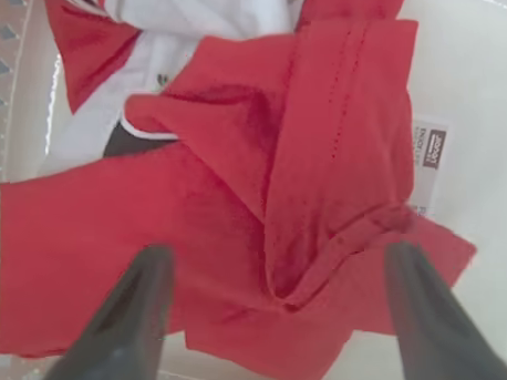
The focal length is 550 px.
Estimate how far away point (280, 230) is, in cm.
19.0
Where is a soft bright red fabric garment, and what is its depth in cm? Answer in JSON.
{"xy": [271, 194], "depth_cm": 18.7}
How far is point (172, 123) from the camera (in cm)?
19.1
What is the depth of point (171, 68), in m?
0.199
